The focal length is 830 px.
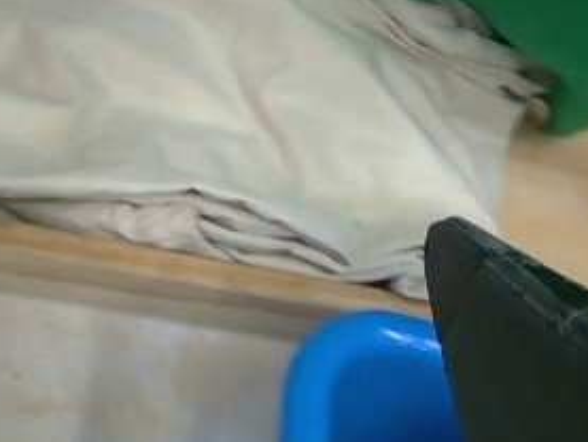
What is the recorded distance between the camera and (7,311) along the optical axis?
41.7 cm

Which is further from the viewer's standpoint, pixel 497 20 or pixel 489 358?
pixel 497 20

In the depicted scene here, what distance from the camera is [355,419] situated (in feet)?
1.226

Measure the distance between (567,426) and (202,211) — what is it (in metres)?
0.315

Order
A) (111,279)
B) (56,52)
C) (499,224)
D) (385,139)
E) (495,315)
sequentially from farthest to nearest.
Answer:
(499,224) → (385,139) → (56,52) → (111,279) → (495,315)

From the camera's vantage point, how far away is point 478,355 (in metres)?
0.129

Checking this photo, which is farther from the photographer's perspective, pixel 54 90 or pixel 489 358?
pixel 54 90

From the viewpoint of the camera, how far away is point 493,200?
1.813 ft

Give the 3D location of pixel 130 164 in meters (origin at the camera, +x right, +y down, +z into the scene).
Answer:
(-0.081, -0.028, 0.404)

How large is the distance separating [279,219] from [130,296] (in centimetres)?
9.1

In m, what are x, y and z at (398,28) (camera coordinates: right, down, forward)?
(0.063, -0.118, 0.512)

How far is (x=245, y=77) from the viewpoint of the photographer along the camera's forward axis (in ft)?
1.590

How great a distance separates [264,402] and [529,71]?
266 mm

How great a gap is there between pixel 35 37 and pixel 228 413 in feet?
0.755

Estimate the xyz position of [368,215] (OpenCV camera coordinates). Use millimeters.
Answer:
(39, -4, 462)

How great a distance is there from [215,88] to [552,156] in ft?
0.856

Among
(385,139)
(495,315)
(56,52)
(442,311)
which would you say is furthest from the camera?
(385,139)

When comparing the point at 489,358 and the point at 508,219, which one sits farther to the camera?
the point at 508,219

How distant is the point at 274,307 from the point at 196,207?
0.068 m

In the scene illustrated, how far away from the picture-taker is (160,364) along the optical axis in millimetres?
435

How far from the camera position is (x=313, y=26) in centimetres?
48.8

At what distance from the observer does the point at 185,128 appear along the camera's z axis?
1.480ft

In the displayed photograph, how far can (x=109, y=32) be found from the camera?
1.554 ft
